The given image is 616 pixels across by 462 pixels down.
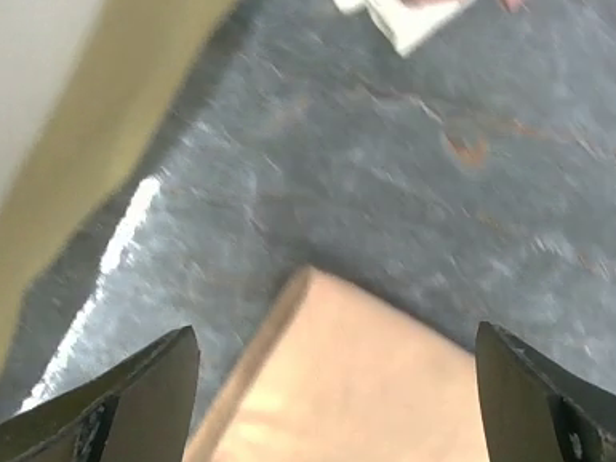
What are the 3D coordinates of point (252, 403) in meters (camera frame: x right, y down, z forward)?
(-0.022, 0.068, 0.244)

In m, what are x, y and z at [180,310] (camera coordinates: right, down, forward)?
(-0.051, 0.032, 0.252)

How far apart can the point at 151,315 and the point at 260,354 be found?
0.046 metres

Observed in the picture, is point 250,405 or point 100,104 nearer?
point 100,104

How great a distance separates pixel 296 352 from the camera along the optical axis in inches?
9.47

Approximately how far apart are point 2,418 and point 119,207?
96 mm

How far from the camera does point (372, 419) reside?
0.255 meters

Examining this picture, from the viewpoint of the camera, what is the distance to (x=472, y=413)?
0.269 metres

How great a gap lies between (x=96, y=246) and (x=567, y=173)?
19.6 cm

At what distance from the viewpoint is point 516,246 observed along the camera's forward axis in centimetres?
26.6

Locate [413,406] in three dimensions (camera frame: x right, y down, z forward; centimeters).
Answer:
(4.5, 7.5, 26.2)

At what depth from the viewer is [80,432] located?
0.086m

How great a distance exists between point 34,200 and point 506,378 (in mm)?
112

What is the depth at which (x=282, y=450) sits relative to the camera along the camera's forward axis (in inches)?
9.77

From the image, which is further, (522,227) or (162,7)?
(522,227)

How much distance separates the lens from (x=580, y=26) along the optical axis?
0.850 ft

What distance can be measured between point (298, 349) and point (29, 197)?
0.123 m

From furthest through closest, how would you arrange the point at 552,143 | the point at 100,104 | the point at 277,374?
the point at 552,143, the point at 277,374, the point at 100,104

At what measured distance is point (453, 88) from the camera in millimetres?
256

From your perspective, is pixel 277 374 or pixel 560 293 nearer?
pixel 277 374

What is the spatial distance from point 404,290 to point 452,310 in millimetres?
24

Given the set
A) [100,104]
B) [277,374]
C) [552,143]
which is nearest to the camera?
[100,104]

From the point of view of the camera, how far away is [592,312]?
273 mm
